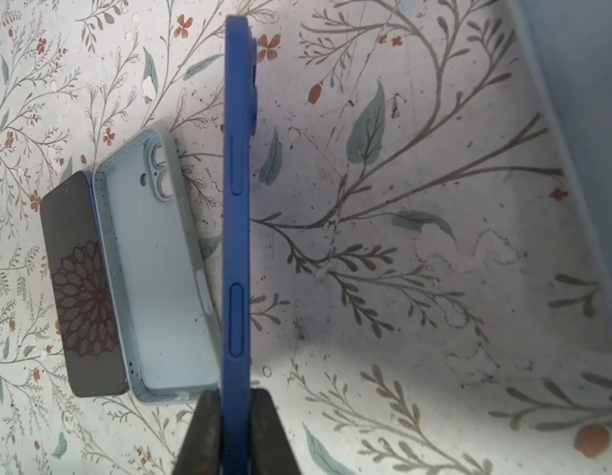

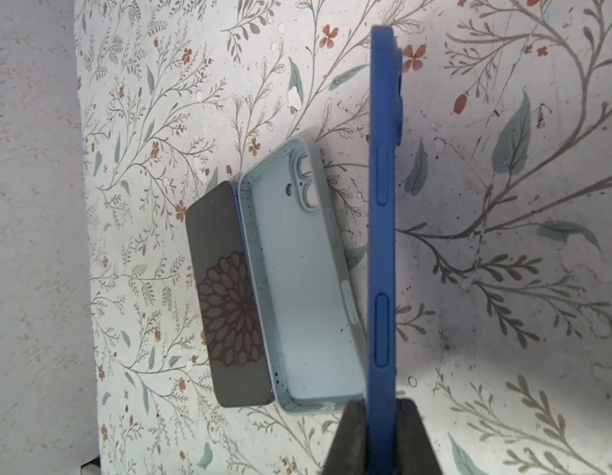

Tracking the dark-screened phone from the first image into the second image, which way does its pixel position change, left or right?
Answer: right
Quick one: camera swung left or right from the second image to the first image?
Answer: right
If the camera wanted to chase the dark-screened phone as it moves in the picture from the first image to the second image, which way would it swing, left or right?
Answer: right
